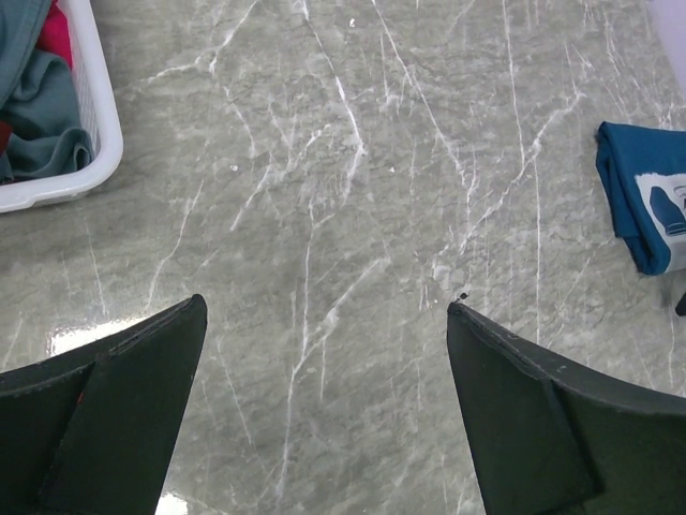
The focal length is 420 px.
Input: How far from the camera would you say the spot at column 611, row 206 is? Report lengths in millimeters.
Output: I'd say 587 mm.
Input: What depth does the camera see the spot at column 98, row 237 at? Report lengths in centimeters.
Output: Roughly 37.1 cm from the viewpoint.
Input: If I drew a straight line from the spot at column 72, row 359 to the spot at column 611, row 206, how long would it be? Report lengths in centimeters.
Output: About 67.1 cm, straight-line.
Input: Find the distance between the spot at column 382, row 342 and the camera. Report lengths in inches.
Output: Depth: 17.0 in.
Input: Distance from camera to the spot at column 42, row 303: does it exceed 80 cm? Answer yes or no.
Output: No.
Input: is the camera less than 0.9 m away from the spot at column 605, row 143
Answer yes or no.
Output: Yes.
